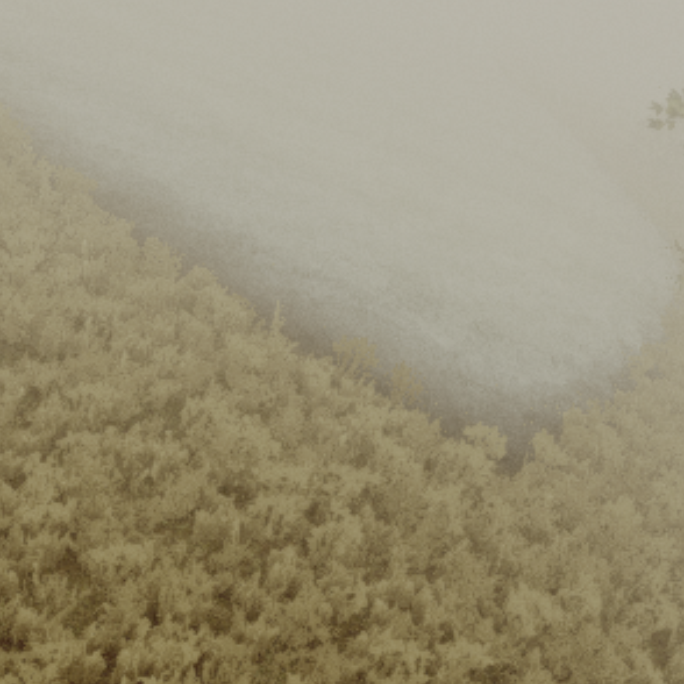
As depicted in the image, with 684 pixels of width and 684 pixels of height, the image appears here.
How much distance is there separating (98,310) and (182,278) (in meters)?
1.53

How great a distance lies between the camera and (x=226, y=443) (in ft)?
26.8

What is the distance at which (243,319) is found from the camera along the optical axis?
1072 centimetres

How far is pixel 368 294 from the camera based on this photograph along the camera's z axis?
1354 centimetres

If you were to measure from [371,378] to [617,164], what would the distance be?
24.5 m

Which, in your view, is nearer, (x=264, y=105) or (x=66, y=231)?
(x=66, y=231)

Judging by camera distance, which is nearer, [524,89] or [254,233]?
[254,233]

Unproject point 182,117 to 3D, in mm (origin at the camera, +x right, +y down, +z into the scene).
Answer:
(-3865, -5600, 18240)

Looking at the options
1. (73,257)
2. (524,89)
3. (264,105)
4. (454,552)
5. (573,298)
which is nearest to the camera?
(454,552)

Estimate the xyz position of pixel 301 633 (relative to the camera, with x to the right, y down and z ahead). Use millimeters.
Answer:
(-279, 2347, 6830)

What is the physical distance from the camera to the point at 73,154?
14.0 meters

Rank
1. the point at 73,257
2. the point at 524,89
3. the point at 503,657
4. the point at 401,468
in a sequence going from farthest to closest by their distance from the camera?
the point at 524,89 > the point at 73,257 > the point at 401,468 > the point at 503,657

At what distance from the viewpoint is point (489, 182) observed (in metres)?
24.5

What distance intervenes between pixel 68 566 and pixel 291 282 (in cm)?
655

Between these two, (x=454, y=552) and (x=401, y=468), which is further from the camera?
(x=401, y=468)

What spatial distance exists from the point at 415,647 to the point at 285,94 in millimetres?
20926

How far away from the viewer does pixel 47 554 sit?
22.8 feet

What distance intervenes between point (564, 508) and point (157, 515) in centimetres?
509

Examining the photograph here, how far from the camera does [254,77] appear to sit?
2483 centimetres

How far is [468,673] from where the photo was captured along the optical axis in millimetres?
7516

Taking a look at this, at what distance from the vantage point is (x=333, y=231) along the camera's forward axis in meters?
15.5
